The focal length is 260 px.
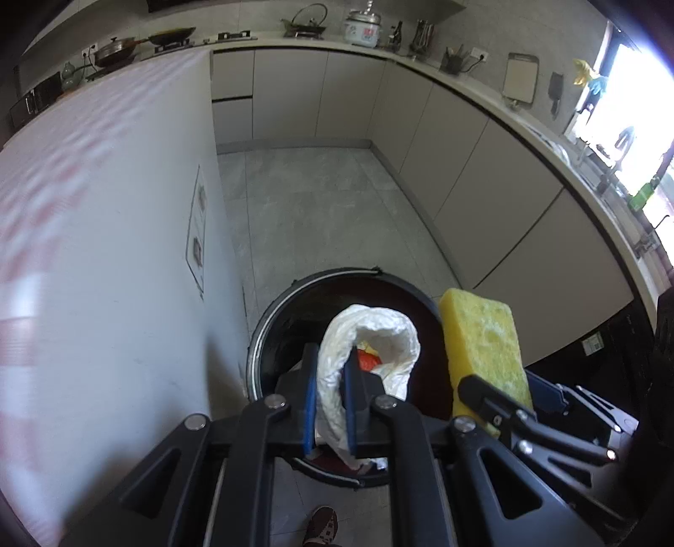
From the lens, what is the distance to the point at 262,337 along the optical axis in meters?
0.30

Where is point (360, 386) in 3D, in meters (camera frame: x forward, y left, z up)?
(0.092, -0.012, -0.037)

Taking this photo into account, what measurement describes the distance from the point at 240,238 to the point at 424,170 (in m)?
1.06

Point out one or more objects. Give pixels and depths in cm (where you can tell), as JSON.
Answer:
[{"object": "crumpled white paper towel", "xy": [371, 337]}, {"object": "kitchen island", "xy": [127, 295]}, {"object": "black round trash bin", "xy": [270, 320], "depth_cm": 30.8}]

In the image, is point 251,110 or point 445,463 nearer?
point 445,463

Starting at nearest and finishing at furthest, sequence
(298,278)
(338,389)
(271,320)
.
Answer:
(338,389)
(271,320)
(298,278)

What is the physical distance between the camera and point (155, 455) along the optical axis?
0.05 meters

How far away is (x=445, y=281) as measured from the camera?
1.24 meters

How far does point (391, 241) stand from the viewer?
4.333 feet

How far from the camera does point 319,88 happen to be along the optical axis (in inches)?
50.28

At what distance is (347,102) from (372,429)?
73.61 inches

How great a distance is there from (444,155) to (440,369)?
1181 millimetres

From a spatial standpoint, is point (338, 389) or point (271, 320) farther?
point (271, 320)

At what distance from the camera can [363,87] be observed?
131.6cm

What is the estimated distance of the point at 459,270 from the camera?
3.967ft

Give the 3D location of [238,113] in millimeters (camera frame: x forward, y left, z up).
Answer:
(1308, 583, 1121)

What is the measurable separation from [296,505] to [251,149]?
201.8cm

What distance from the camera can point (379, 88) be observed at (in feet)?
4.38
